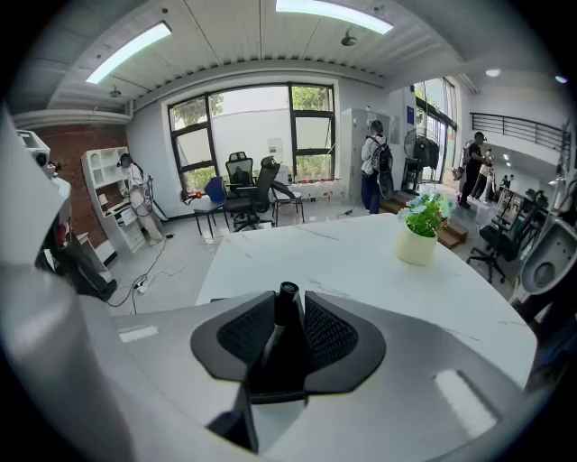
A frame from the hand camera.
how far is it the spot at [342, 111] to the spot at [168, 167]
(in cm) Number only.
375
400 cm — is the spot at [187, 228] closer than that to the camera? Yes or no?
yes
At what distance from the camera does the spot at [202, 122] appear, in cm? Number only.
213
